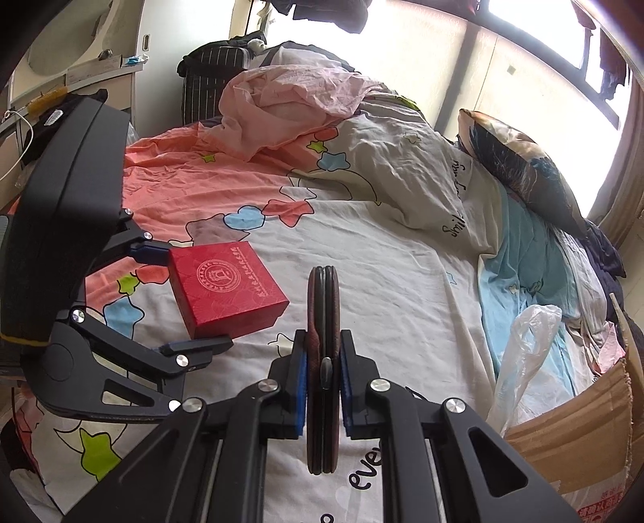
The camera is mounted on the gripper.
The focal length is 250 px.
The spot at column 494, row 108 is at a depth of 30.1in.
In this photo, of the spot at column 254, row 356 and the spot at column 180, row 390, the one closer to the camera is the spot at column 180, row 390.
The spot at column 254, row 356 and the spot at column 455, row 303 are 9.7in apart.
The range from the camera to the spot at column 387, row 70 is 34.1in.
